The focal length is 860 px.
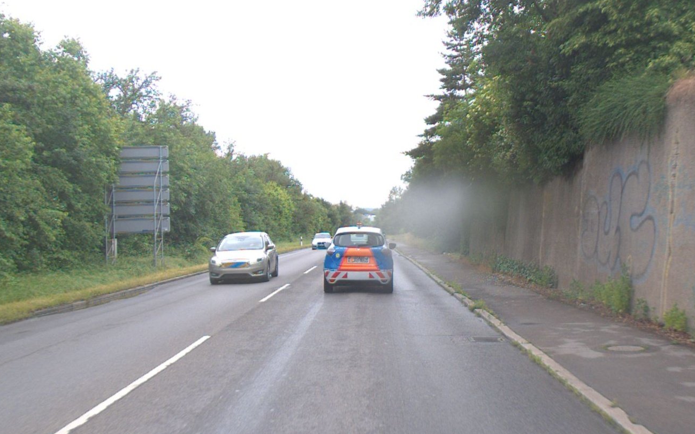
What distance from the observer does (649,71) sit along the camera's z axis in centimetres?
1358

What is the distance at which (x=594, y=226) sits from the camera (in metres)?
16.5

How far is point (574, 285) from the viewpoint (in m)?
16.9

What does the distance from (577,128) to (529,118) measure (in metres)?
1.85

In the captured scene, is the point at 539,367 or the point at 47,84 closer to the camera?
the point at 539,367

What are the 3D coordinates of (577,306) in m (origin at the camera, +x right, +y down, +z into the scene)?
(4.22, 1.57, 15.65)

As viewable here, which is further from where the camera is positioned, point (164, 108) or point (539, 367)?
point (164, 108)

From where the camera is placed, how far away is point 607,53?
1479 centimetres

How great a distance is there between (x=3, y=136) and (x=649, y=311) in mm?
19616

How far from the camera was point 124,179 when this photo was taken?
116 feet

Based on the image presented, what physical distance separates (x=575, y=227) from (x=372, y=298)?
184 inches

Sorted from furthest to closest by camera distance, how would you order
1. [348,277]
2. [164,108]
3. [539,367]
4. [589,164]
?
[164,108]
[348,277]
[589,164]
[539,367]

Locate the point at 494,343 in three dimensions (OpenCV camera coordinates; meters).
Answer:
(1.98, 1.63, 11.51)

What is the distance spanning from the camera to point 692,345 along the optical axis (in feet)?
33.9

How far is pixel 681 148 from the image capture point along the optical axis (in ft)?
39.5

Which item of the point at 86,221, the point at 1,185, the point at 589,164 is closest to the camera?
the point at 589,164

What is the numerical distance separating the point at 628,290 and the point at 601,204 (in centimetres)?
274

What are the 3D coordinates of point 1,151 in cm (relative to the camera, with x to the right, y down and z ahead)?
(-950, -171, 2435)

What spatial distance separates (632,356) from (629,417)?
10.5 ft

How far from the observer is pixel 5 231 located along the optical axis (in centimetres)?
2424

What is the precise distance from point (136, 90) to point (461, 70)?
19.2 metres

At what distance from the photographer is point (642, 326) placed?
1224 cm

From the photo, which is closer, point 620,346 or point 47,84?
point 620,346
